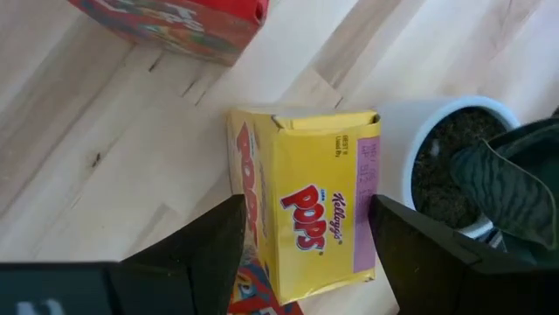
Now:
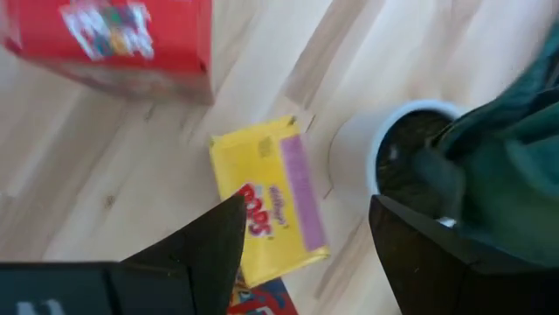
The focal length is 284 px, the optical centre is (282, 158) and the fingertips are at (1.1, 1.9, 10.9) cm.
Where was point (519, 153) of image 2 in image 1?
out of view
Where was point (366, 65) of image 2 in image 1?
[405, 52]
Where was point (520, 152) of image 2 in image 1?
out of view
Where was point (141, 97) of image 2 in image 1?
[148, 39]
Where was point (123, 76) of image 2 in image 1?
[140, 7]
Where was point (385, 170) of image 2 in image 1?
[421, 166]
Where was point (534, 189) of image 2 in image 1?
out of view
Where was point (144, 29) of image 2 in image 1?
out of view
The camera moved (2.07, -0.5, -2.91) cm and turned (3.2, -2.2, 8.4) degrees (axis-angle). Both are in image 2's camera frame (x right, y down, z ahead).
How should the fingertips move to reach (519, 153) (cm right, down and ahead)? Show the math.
Match in image 1: out of view, so can't triangulate
Depth ≈ 12.5 cm
Right of the camera ≈ 10.6 cm
Down from the camera ≈ -0.2 cm
From the fingertips = (right, down, depth) - fingertips = (10.6, -0.2, 12.5) - (1.1, 1.9, 10.9) = (9.5, -2.1, 1.6) cm
Between the fingers? no
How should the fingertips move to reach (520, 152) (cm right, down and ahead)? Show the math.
Match in image 1: out of view, so can't triangulate
Depth ≈ 12.5 cm
Right of the camera = (x - centre x) * depth / focal length = (520 - 282) * 12.5 / 284 = 10.5 cm
Down from the camera = (y - centre y) * depth / focal length = (152 - 158) * 12.5 / 284 = -0.3 cm
From the fingertips = (right, down, depth) - fingertips = (10.5, -0.3, 12.5) - (1.1, 1.9, 10.9) = (9.4, -2.2, 1.6) cm
Between the fingers? no
